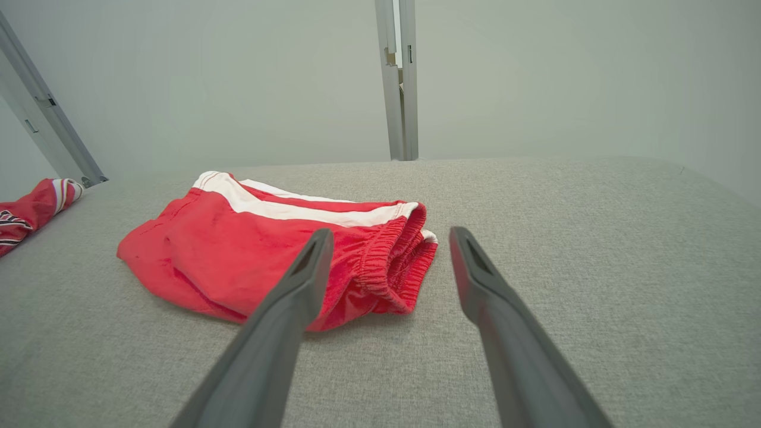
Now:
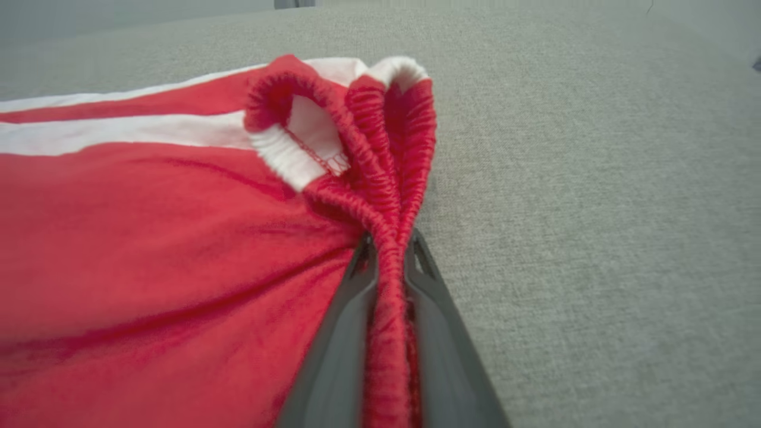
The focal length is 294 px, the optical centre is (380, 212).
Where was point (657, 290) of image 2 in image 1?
[681, 352]
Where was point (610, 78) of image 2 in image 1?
[651, 228]
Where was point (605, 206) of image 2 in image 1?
[648, 306]
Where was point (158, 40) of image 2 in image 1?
[351, 181]
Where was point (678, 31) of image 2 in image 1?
[705, 193]
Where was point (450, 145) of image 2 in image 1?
[551, 263]
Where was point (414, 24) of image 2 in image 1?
[512, 183]
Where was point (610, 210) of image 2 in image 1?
[652, 308]
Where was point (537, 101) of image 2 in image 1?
[602, 241]
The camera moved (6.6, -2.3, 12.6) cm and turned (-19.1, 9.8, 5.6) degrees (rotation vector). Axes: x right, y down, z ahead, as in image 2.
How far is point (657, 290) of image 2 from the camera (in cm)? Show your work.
Same point in image 1: (681, 352)
Lens distortion: too large to triangulate
Depth ≈ 9.8 cm
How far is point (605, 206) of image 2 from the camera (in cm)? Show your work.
Same point in image 1: (648, 306)
Lens distortion: too large to triangulate
Depth ≈ 11.7 cm
